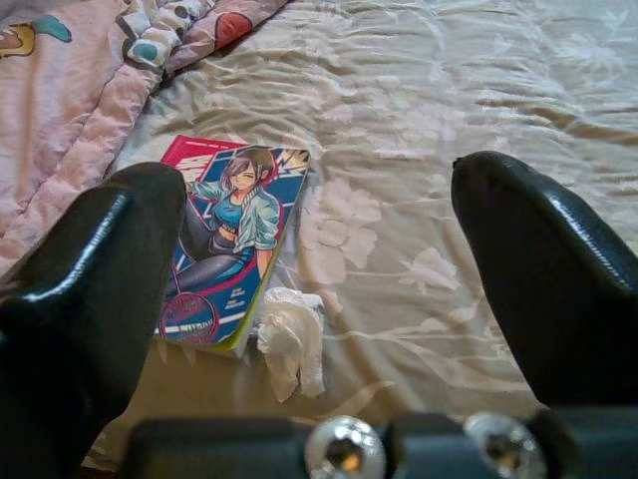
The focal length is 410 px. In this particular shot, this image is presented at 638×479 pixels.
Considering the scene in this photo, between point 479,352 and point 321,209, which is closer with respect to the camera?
point 479,352

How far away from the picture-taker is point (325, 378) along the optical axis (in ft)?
0.905

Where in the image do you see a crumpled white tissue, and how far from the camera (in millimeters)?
[291, 338], 280 millimeters

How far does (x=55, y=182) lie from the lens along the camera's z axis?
34.9 cm

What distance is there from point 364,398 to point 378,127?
0.275 m

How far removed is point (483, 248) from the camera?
0.086 meters

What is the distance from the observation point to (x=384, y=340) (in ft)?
0.949

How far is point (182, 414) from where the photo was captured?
0.282 meters

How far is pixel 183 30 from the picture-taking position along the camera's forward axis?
0.467 meters

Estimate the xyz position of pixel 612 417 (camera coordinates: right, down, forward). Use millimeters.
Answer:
(34, 21, 45)

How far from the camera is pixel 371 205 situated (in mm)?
362

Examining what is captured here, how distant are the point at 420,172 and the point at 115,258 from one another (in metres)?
0.356

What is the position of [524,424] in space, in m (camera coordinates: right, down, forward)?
(0.025, 0.023, 0.047)

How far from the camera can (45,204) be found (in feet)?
1.089

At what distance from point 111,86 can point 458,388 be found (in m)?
0.424

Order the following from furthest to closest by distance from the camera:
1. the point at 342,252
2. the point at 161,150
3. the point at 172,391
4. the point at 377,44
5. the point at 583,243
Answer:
the point at 377,44 > the point at 161,150 > the point at 342,252 > the point at 172,391 > the point at 583,243

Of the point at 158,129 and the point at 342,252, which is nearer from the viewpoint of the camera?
the point at 342,252

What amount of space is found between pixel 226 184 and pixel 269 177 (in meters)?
0.039

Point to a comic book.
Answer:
[223, 244]
